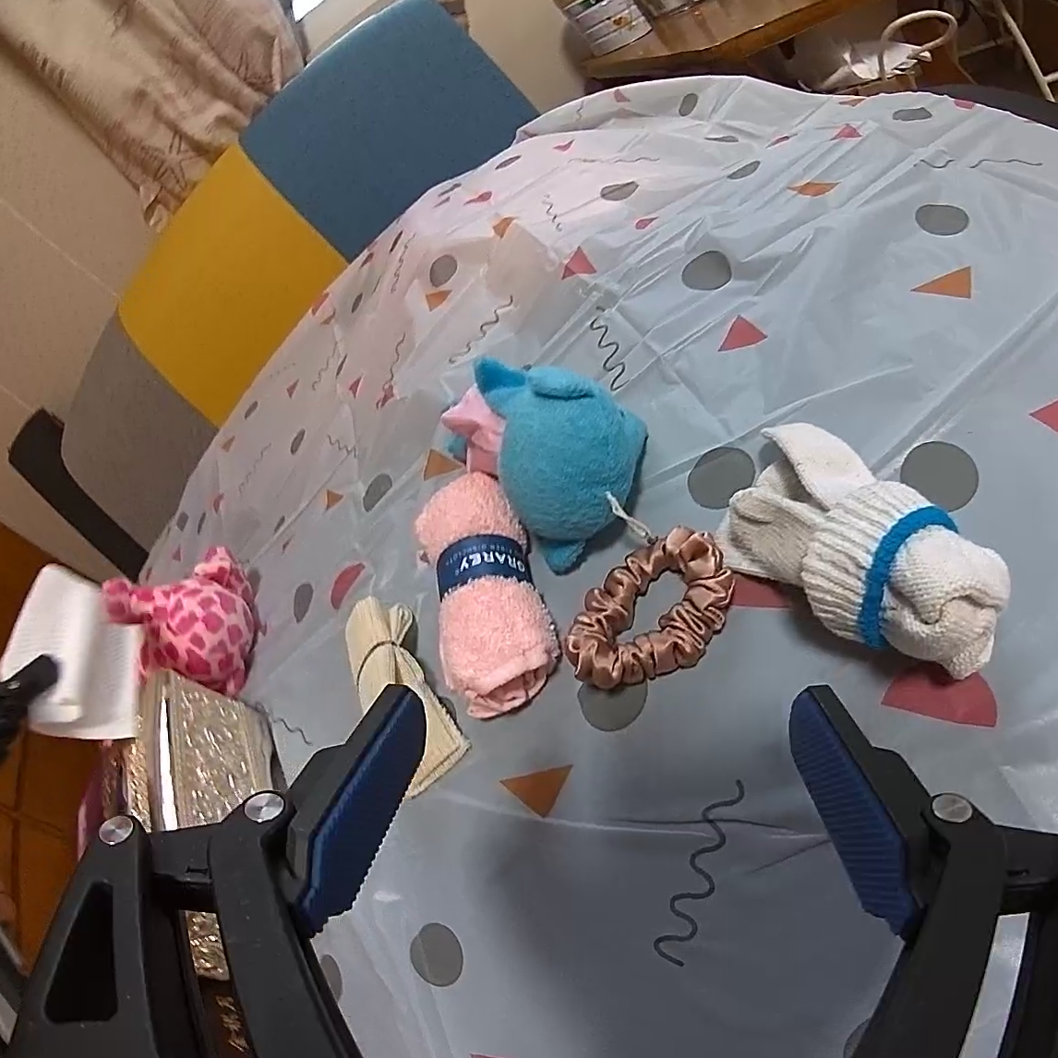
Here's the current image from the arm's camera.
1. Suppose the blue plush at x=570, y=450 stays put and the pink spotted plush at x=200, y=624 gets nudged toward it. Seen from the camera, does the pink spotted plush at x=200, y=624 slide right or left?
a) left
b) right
b
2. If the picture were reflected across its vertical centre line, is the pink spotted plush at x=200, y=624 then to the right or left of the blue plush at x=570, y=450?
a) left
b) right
b
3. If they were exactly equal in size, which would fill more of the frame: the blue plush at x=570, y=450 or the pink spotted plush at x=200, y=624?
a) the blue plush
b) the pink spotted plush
a
